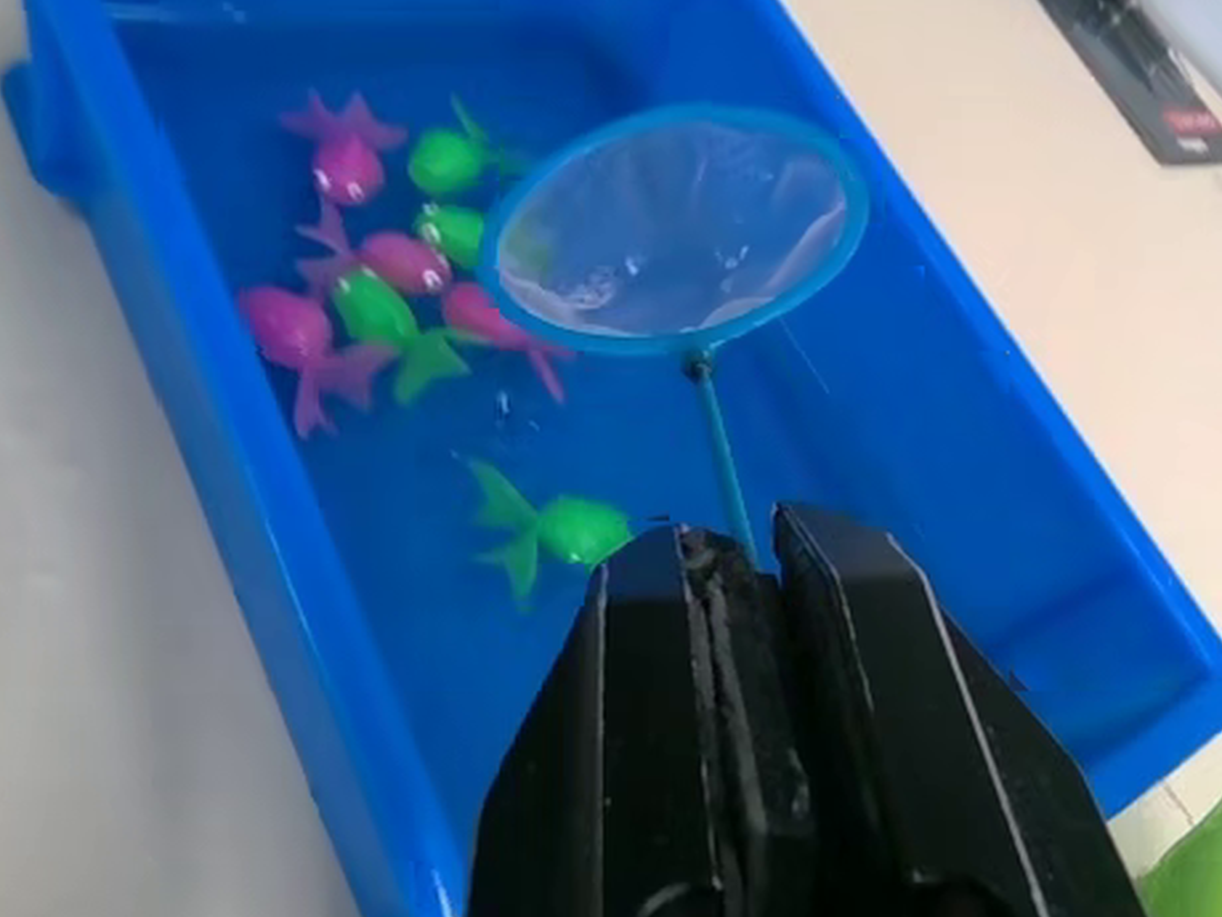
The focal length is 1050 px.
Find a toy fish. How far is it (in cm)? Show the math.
Position in the image: (351, 304)
Opposite edges: (350, 272), (432, 383)
Size in the image = √((432 − 350)² + (383 − 272)²) = 138 px
Real size ≈ 3.3 cm
Distance from the camera = focal length × real size / size in the image = 1050 × 3.3 / 138 = 25.1 cm
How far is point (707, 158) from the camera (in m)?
0.214
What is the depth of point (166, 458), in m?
0.240
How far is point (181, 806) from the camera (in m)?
0.208
